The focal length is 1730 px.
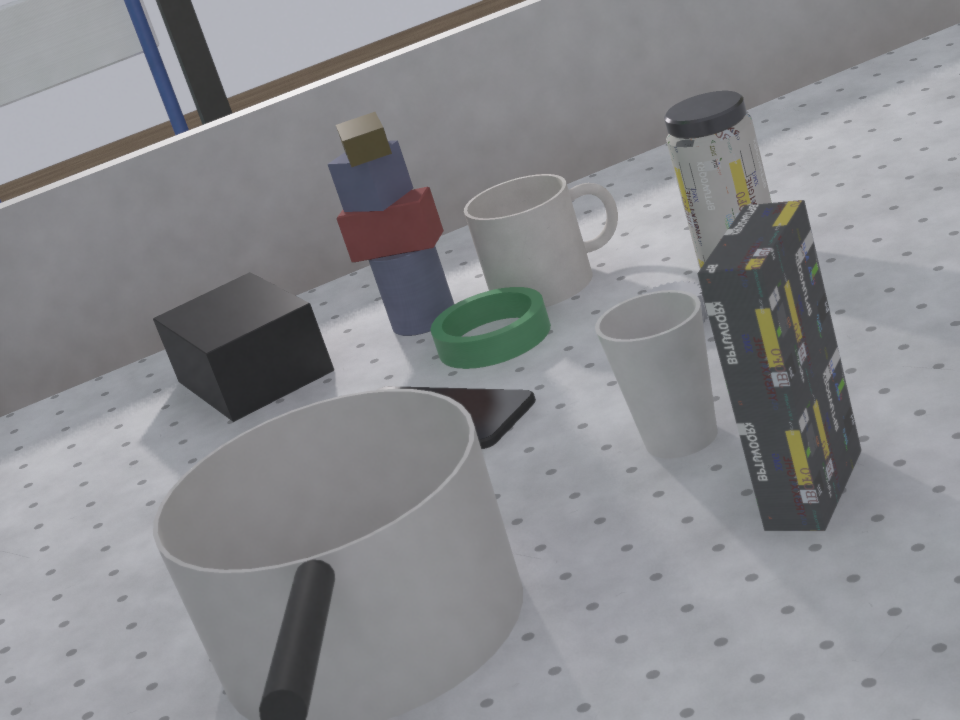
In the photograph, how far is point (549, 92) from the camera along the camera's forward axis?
1.747 metres

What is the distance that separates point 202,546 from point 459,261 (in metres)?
0.573

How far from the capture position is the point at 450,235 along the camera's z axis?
5.445 ft

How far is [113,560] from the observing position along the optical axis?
1257mm

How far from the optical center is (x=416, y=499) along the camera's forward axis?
113.2 centimetres

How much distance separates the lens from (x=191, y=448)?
139.3 centimetres

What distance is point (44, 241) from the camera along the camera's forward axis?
1625mm

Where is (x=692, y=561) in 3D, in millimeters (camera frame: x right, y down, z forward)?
(127, 121, 1036)

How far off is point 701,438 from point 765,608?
0.197 m

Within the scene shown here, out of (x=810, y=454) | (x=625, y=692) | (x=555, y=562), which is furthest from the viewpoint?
(x=555, y=562)

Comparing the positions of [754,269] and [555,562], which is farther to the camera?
[555,562]

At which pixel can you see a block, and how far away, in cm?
[363,139], 139.2 cm

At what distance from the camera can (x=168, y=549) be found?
102.8 cm

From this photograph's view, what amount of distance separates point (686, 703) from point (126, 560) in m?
0.497

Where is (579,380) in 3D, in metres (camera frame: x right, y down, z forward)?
(0.075, 0.015, 1.299)

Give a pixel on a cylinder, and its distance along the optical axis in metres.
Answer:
(412, 290), 1.448 metres

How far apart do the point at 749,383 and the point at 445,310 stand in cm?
47.9

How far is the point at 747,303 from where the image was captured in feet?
3.172

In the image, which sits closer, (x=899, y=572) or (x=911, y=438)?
(x=899, y=572)
